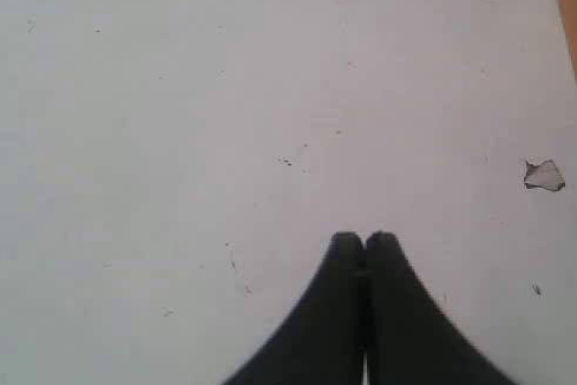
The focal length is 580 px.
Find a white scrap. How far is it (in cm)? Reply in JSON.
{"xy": [544, 175], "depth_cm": 30.6}
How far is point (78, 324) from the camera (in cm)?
25.4
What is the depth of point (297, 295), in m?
0.259
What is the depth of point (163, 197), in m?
0.306
